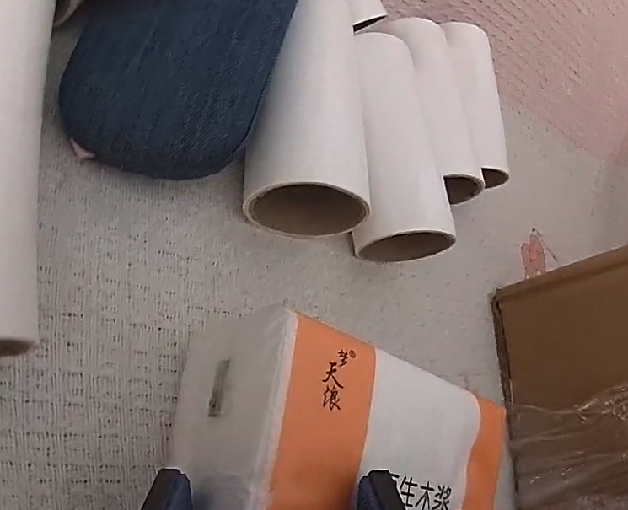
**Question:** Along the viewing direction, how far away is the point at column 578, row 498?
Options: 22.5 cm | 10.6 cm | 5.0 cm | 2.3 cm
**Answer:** 22.5 cm

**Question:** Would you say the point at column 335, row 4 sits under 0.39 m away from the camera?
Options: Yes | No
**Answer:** Yes

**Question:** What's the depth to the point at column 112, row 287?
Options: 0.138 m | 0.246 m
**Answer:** 0.138 m

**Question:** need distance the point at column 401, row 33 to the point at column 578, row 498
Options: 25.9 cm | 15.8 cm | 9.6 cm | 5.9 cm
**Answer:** 25.9 cm

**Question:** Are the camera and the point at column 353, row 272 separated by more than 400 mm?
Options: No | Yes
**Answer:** No

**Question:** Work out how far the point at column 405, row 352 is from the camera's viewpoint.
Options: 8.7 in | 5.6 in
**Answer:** 8.7 in

